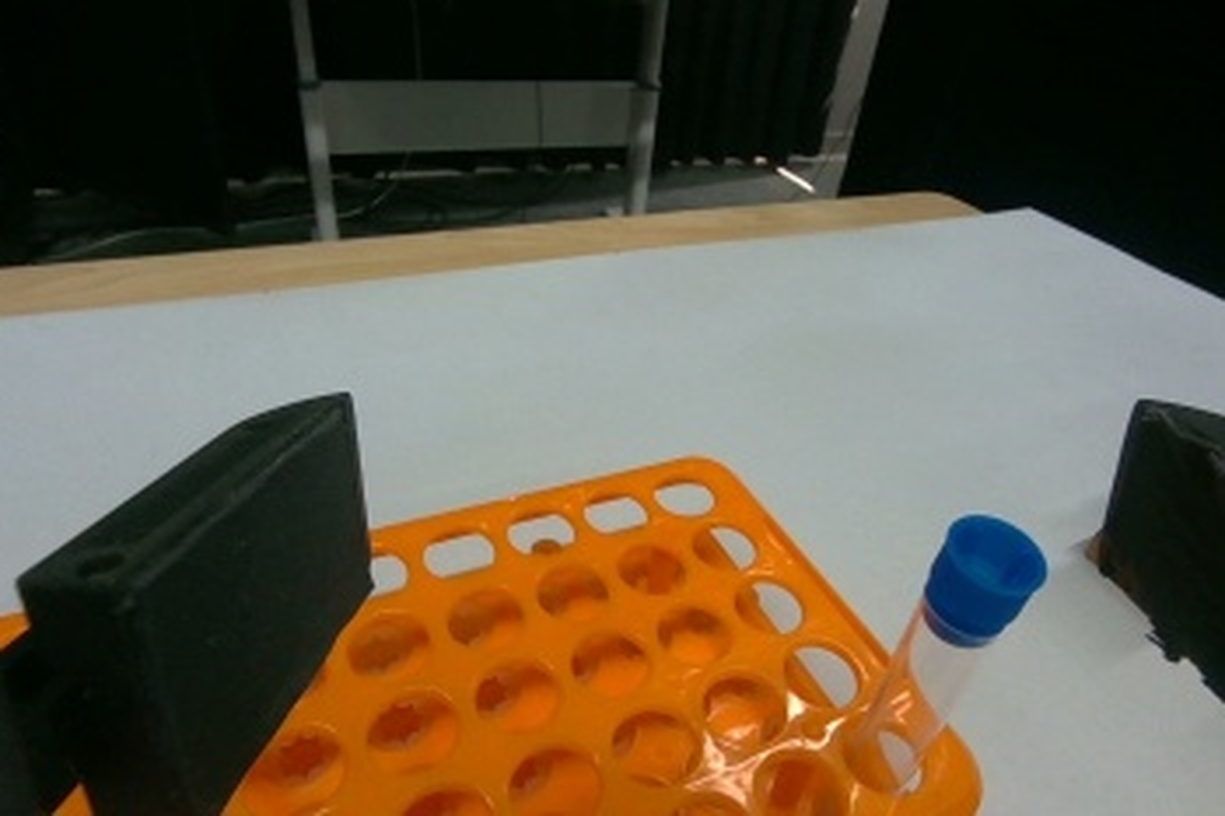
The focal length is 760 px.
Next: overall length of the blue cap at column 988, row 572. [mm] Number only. 20
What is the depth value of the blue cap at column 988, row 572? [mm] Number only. 125
